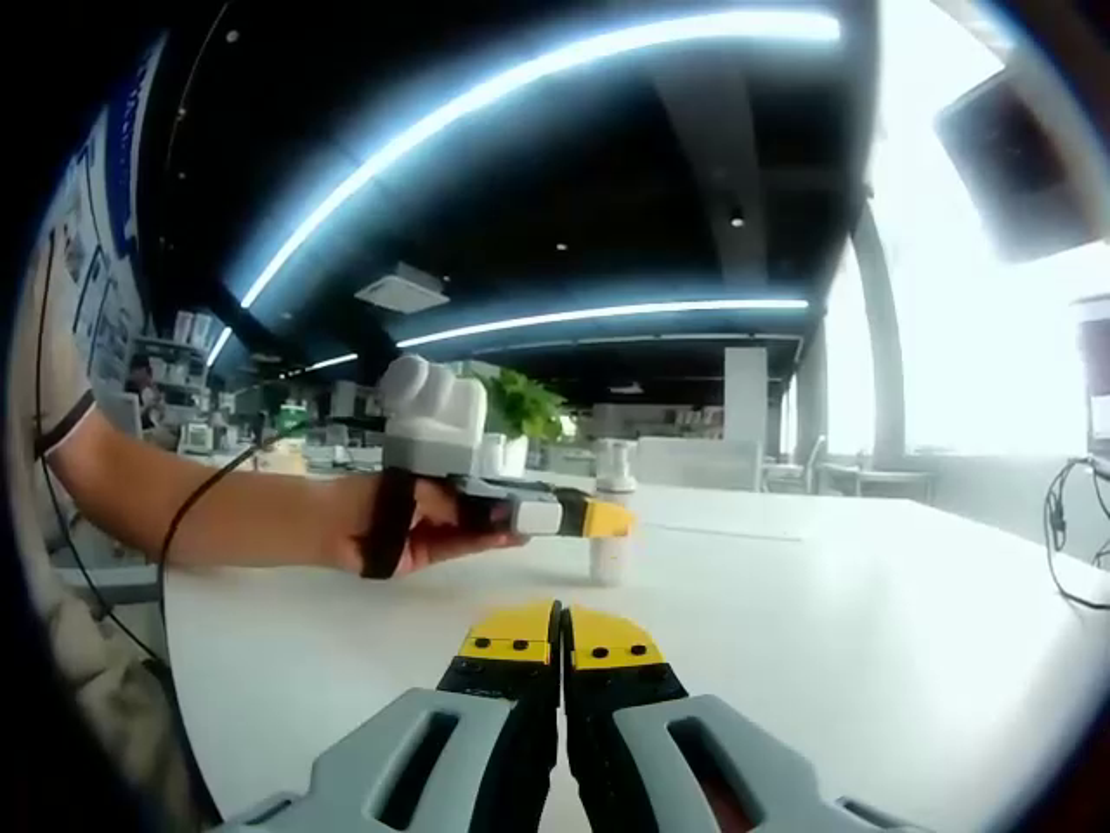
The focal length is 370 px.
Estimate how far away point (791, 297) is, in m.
3.32
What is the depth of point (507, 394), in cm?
96.6
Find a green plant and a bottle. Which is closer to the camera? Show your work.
Green plant: pixel (526, 408), depth ≈ 97.7 cm
Bottle: pixel (611, 554), depth ≈ 29.0 cm
Depths: 29.0 < 97.7
Closer to the camera: bottle
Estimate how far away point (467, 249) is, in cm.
307.1
